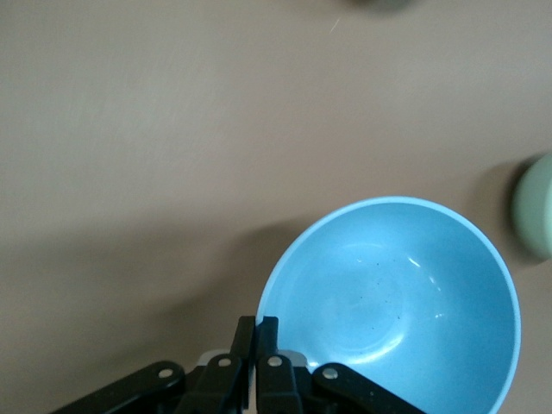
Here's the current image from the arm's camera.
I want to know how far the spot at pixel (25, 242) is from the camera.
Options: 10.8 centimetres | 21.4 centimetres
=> 21.4 centimetres
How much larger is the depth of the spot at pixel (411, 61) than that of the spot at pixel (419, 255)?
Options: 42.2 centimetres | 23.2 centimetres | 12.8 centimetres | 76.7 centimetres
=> 12.8 centimetres
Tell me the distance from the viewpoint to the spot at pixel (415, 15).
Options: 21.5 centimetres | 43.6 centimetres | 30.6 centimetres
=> 30.6 centimetres
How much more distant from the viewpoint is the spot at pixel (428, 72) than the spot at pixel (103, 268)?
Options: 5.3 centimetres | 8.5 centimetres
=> 8.5 centimetres
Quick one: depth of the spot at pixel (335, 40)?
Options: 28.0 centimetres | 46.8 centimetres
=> 28.0 centimetres
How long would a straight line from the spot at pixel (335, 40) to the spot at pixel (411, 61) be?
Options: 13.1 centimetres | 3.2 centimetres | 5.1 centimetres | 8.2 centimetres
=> 8.2 centimetres
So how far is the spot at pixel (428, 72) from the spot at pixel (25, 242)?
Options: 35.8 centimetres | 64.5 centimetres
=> 35.8 centimetres
